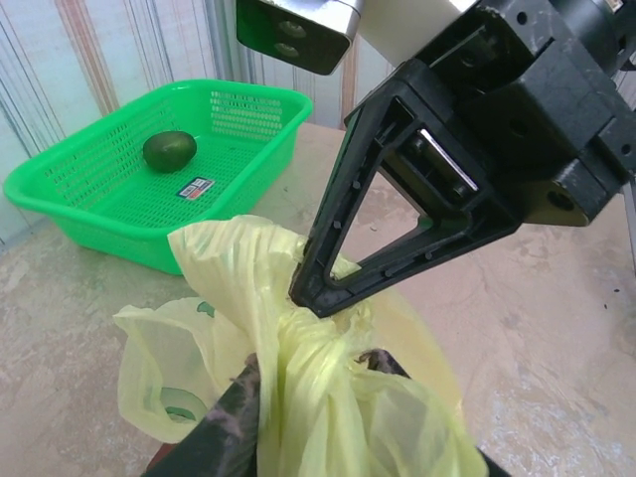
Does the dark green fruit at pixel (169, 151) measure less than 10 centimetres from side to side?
yes

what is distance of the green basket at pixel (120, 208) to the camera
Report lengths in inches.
about 21.4 inches

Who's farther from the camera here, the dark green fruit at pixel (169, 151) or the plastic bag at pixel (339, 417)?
the dark green fruit

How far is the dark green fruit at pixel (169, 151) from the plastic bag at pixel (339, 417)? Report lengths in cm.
about 56.6 centimetres

